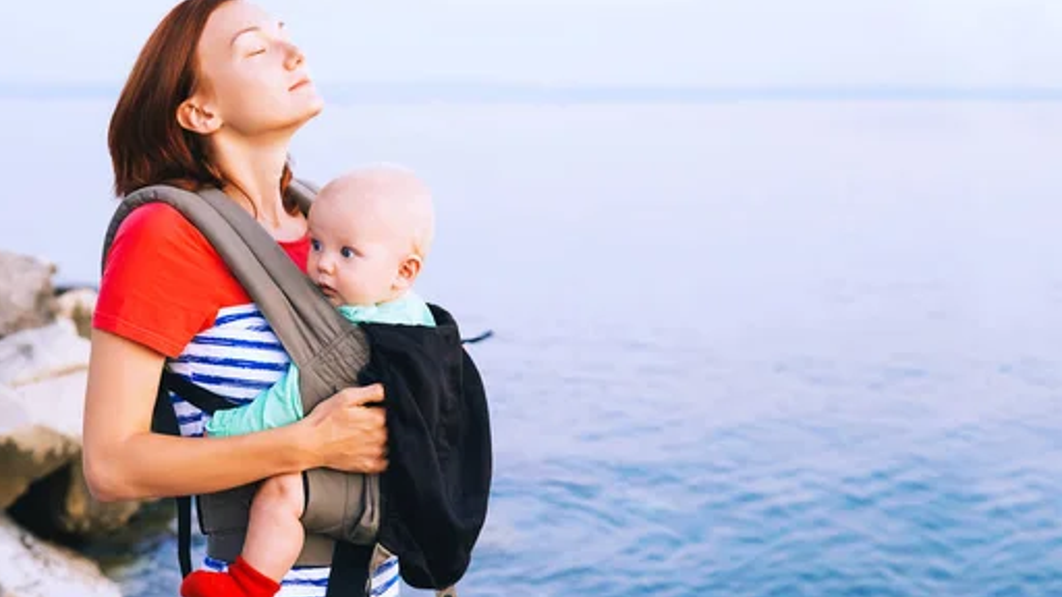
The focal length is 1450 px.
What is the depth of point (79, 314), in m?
9.516
